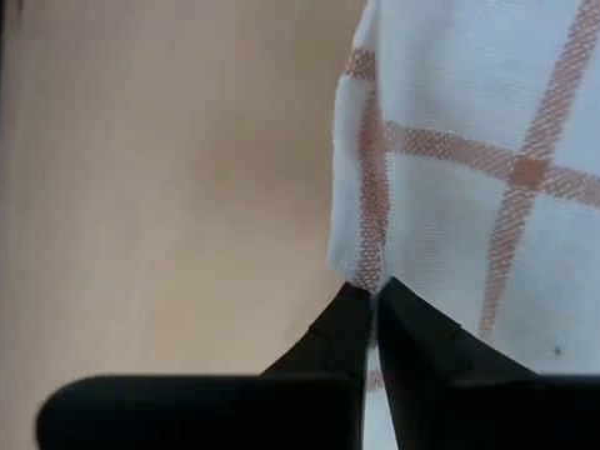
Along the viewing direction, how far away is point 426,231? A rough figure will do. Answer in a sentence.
From the lens, point 426,231 is about 0.11 meters away.
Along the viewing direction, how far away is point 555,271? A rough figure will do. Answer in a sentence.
From the lens, point 555,271 is about 0.11 meters away.
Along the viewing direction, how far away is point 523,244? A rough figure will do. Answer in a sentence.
From the lens, point 523,244 is about 0.11 meters away.
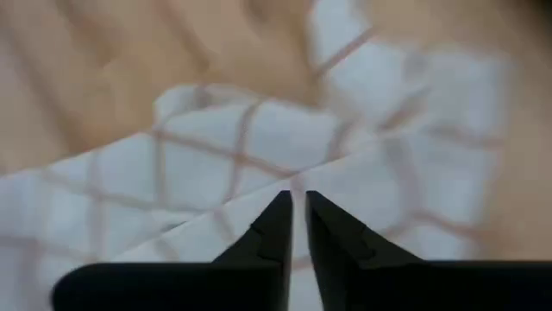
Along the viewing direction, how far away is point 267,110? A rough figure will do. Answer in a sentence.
From the lens, point 267,110 is about 0.18 meters away.
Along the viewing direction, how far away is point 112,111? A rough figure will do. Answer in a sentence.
From the lens, point 112,111 is about 0.24 meters away.
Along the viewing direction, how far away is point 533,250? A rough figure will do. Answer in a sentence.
From the lens, point 533,250 is about 0.18 meters away.
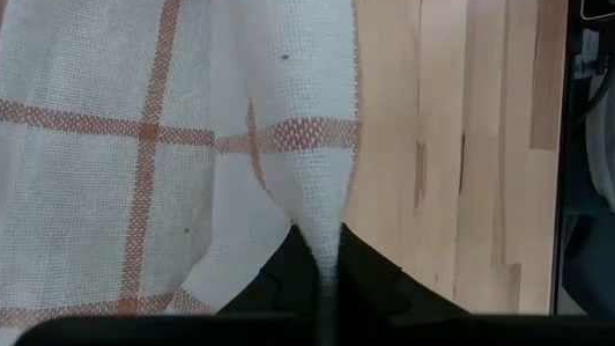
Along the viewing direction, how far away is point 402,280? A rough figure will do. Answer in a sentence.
From the lens, point 402,280 is about 0.07 meters away.
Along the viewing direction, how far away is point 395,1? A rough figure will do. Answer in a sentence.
From the lens, point 395,1 is about 0.22 meters away.
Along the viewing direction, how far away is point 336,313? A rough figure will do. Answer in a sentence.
From the lens, point 336,313 is about 0.08 meters away.
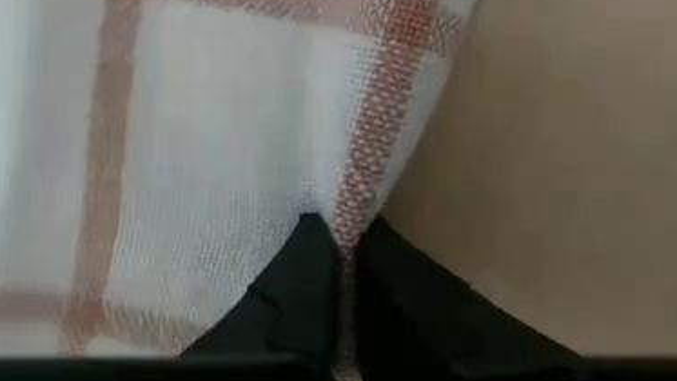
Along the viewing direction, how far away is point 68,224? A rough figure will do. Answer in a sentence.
From the lens, point 68,224 is about 0.11 meters away.
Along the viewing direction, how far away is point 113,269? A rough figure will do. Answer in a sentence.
From the lens, point 113,269 is about 0.11 meters away.
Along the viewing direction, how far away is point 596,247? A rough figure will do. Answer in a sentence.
From the lens, point 596,247 is about 0.10 meters away.
